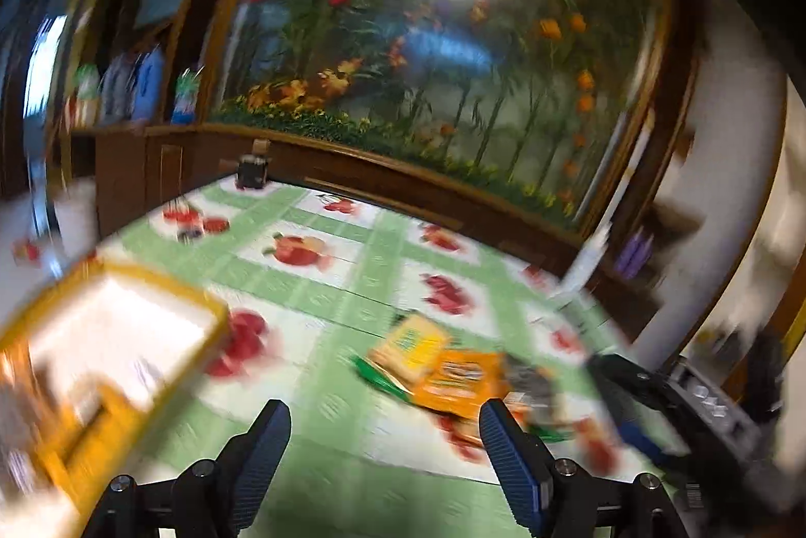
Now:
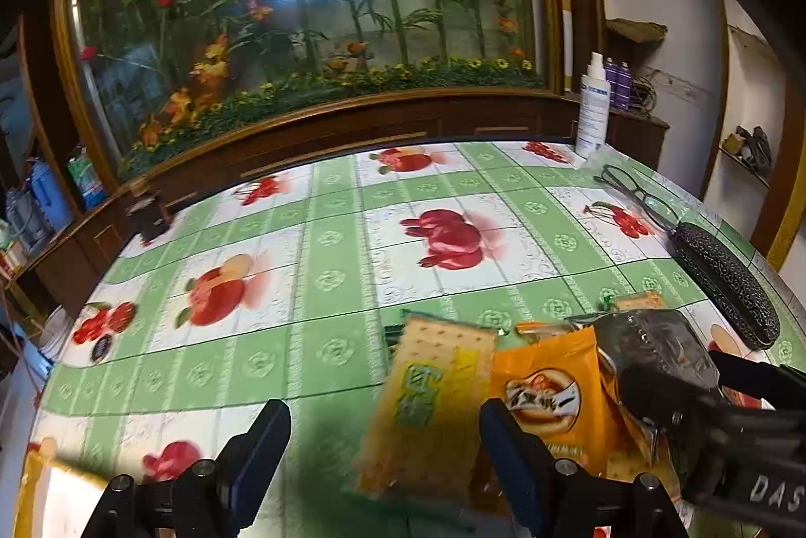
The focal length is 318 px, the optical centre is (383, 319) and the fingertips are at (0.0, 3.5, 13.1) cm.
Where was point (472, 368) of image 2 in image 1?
[436, 342]
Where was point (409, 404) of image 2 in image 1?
[402, 340]
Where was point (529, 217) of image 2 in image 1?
[496, 308]
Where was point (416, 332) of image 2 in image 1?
[415, 318]
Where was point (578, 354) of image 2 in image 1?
[491, 360]
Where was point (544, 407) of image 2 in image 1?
[463, 373]
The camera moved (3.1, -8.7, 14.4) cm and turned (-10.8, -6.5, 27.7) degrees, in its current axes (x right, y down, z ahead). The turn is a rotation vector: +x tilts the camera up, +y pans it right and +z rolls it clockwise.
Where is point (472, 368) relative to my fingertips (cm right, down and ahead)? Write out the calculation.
In image 1: (436, 342)
Lens distortion: small
Corrected for the turn = (436, 342) rotated by (10.8, 6.5, -27.7) degrees = (464, 247)
Disparity in y = 247 - 368 = -121 px
Pixels from centre = 247 - 319 = -72 px
Depth = (focal length * move down - pixels from centre * move ahead) / disparity = (318 * (-8.7) - (-72) * 14.4) / (-121) = (-2766.6 - (-1036.8)) / (-121) = -1729.8 / (-121) = 14.3 cm
Right of the camera = (x - centre x) * depth / focal length = (472 - 383) * 14.3 / 318 = 4.0 cm
Down from the camera = (y - centre y) * depth / focal length = (368 - 319) * 14.3 / 318 = 2.2 cm
From the fingertips = (right, down, depth) - fingertips = (4.0, 2.2, 14.3) - (0.0, 3.5, 13.1) = (4.0, -1.3, 1.2) cm
Between the fingers? maybe
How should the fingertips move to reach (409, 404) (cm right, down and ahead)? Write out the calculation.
In image 1: (402, 340)
Lens distortion: small
Corrected for the turn = (402, 340) rotated by (10.8, 6.5, -27.7) degrees = (431, 262)
Disparity in y = 262 - 404 = -142 px
Pixels from centre = 262 - 319 = -57 px
Depth = (focal length * move down - pixels from centre * move ahead) / disparity = (318 * (-8.7) - (-57) * 14.4) / (-142) = (-2766.6 - (-820.8)) / (-142) = -1945.8 / (-142) = 13.7 cm
Right of the camera = (x - centre x) * depth / focal length = (409 - 383) * 13.7 / 318 = 1.1 cm
Down from the camera = (y - centre y) * depth / focal length = (404 - 319) * 13.7 / 318 = 3.7 cm
From the fingertips = (right, down, depth) - fingertips = (1.1, 3.7, 13.7) - (0.0, 3.5, 13.1) = (1.1, 0.2, 0.6) cm
Between the fingers? maybe
